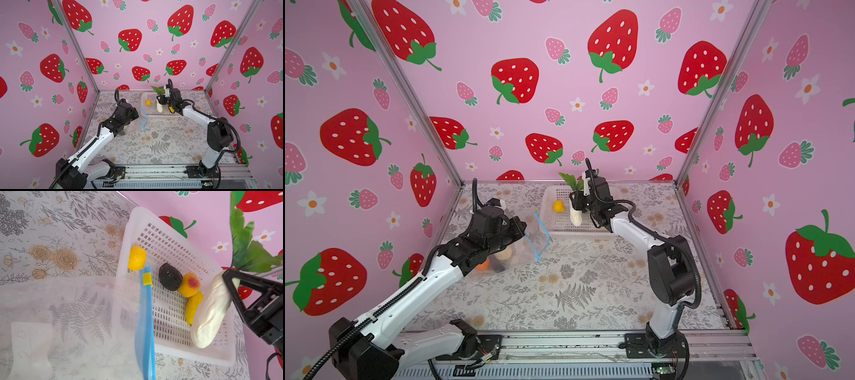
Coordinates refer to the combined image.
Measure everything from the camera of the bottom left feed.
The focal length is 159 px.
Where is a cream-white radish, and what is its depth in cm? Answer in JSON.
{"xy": [209, 311], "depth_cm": 25.4}
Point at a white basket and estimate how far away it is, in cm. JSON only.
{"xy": [185, 356], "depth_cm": 29.8}
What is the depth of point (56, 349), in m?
0.267
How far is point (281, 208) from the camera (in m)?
0.488
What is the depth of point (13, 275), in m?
0.260
